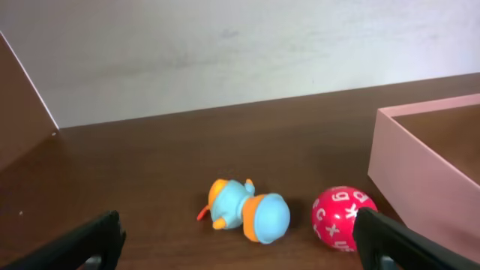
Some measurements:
> If someone said the blue-and-orange duck toy at (260, 211) is to the right of the red ball at (337, 205) in this photo, would they be wrong?
Yes
> Suppose the picture is shown in a mirror. Does the red ball at (337, 205) then appear on the left?
Yes
